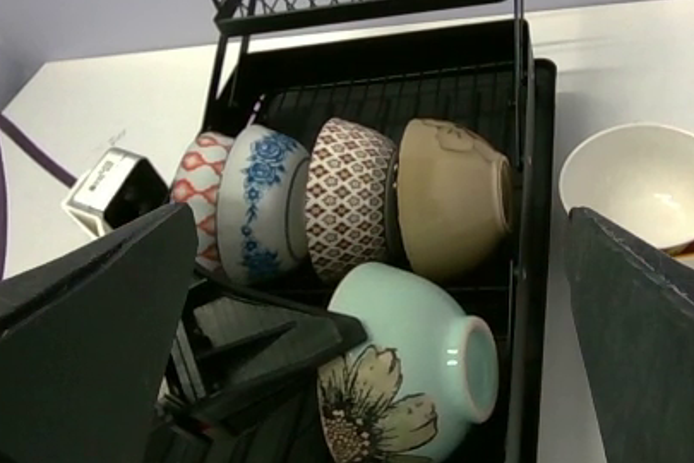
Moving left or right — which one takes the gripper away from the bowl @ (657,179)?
Left
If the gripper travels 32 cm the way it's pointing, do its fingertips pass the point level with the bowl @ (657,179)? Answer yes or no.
Yes
